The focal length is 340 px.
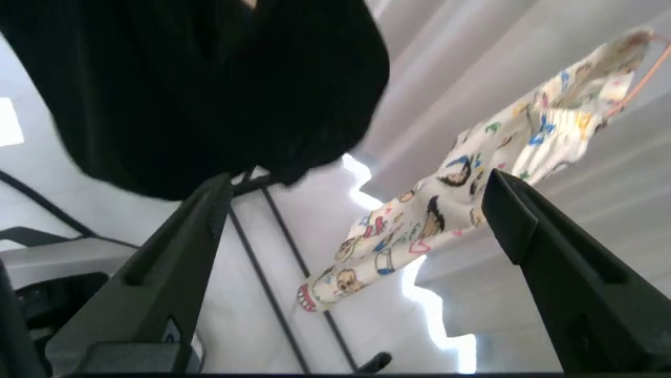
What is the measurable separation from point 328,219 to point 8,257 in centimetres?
87.8

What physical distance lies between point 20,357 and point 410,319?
45.56 inches

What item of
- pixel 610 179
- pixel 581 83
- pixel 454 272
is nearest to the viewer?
pixel 581 83

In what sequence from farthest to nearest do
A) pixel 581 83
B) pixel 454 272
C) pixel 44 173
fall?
1. pixel 454 272
2. pixel 44 173
3. pixel 581 83

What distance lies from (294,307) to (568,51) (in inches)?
40.29

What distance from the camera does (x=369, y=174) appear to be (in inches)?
54.73

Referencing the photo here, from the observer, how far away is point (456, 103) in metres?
1.014

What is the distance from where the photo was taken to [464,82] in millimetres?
978

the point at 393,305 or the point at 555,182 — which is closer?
the point at 555,182

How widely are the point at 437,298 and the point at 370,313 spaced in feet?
0.920

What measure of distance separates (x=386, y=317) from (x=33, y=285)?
0.999 m

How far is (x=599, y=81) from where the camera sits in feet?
1.196

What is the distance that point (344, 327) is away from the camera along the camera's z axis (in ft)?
3.774

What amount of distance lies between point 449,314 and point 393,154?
647mm

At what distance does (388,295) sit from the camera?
125.0 cm

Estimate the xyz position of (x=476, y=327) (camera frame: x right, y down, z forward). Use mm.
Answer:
(513, 495, 1212)

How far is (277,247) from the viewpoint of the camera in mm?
1163

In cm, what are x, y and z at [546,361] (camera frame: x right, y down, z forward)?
(65.7, 53.2, 103.2)

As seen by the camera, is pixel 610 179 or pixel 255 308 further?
pixel 255 308

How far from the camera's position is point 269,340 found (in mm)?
1038

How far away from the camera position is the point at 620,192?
755 mm

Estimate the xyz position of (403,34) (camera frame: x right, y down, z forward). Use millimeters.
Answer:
(224, -506, 1096)

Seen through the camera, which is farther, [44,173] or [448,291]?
[448,291]
